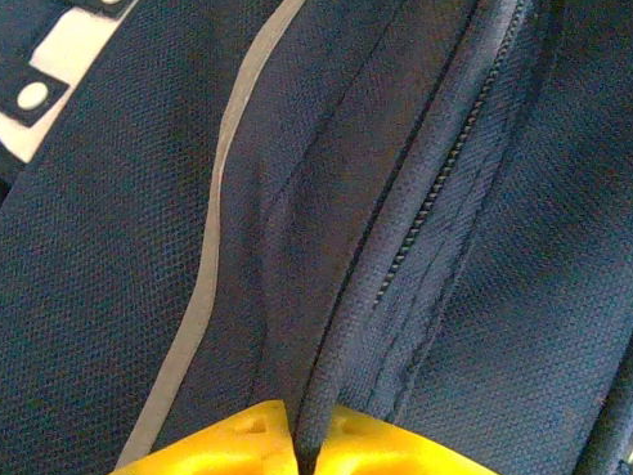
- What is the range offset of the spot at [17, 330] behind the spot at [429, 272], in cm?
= 5.4
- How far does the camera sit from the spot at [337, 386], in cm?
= 7.5
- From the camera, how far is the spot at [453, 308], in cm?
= 9.8
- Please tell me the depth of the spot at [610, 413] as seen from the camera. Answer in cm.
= 9.1
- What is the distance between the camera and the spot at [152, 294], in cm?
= 14.0
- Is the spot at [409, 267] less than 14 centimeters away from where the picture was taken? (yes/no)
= Yes.
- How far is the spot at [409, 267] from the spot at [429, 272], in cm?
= 0.7
